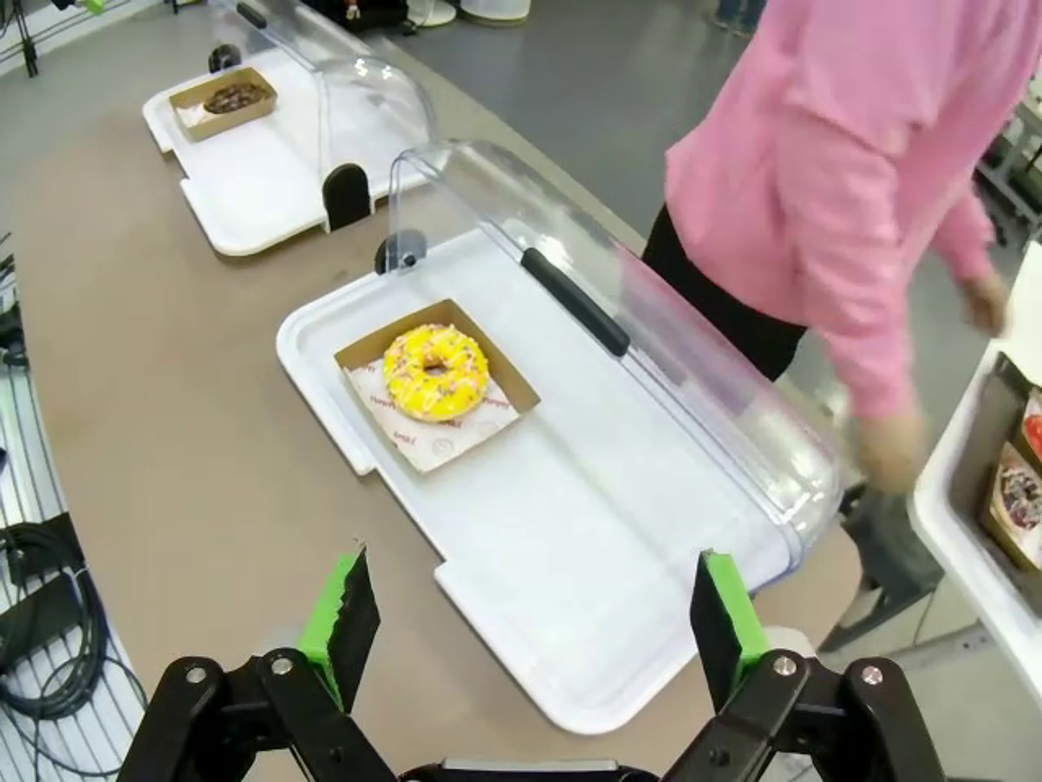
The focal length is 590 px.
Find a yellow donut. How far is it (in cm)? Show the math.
Pixel: (450, 391)
Endpoints: (383, 373), (487, 373)
Span in the image = 487 - 383 = 104 px
Real span ~ 9.2 cm
Distance from the camera = focal length * real span / span in the image = 590 * 9.2 / 104 = 52.2 cm
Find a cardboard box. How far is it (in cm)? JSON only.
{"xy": [201, 93], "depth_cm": 72.8}
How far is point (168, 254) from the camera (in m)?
0.579
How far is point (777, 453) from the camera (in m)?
0.343
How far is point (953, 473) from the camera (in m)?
0.600
